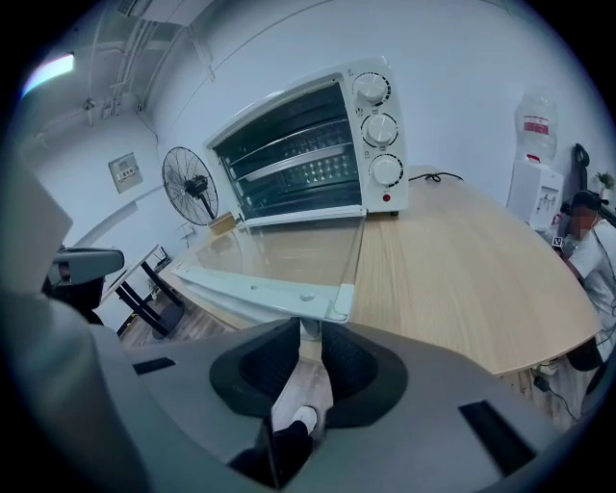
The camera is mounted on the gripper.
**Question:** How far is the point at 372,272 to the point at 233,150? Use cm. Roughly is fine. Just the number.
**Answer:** 40

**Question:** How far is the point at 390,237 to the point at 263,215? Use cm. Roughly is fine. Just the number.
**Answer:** 31

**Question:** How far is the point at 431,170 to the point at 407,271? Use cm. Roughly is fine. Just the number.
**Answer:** 68

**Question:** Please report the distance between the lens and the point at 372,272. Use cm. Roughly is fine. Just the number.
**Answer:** 17

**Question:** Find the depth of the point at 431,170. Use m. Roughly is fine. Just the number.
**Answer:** 0.51

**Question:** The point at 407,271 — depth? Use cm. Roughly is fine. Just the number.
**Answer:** 15

